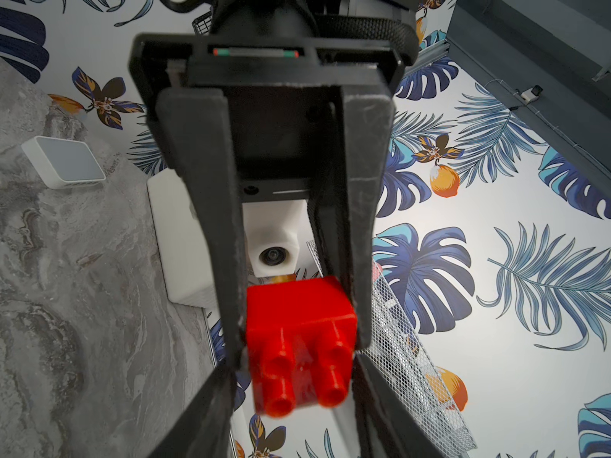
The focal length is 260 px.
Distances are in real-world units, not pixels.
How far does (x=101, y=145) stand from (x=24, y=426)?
46.3 cm

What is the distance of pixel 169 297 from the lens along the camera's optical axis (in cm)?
52.2

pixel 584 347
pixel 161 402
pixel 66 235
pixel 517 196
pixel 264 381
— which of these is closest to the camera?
pixel 264 381

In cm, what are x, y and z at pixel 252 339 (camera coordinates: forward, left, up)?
(7.6, 1.6, -3.1)

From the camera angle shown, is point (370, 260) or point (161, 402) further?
point (161, 402)

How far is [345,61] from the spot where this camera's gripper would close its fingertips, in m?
0.11

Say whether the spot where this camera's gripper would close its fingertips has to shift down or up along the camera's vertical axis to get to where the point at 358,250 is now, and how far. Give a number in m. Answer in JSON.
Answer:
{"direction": "up", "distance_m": 0.042}

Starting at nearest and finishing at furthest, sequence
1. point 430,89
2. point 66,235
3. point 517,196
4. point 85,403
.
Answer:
1. point 85,403
2. point 66,235
3. point 517,196
4. point 430,89

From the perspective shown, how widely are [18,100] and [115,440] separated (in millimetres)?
468

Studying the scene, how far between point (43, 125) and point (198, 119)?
1.703ft

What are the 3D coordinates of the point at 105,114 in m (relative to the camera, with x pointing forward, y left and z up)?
(0.544, 0.439, 0.235)

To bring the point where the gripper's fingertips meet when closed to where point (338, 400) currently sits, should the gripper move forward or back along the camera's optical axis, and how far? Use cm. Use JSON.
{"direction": "back", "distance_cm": 1.8}

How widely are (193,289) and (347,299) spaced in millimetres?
507

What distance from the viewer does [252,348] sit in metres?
0.08

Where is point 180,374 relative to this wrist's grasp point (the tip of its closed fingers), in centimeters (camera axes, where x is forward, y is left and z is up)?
(36.6, 22.4, -19.7)

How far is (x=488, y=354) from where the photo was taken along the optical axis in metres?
0.54

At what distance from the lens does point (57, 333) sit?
290 millimetres

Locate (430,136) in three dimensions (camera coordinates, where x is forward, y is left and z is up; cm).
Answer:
(73.4, -35.4, 24.6)

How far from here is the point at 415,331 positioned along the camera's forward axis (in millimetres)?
573

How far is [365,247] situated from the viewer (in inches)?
3.23

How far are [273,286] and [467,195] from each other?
2.346 feet

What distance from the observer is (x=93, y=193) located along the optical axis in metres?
0.44

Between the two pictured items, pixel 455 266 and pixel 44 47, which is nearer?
pixel 44 47

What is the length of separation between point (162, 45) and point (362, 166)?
7.6 centimetres

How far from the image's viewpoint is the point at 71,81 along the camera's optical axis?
471mm

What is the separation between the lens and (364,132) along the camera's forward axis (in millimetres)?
81
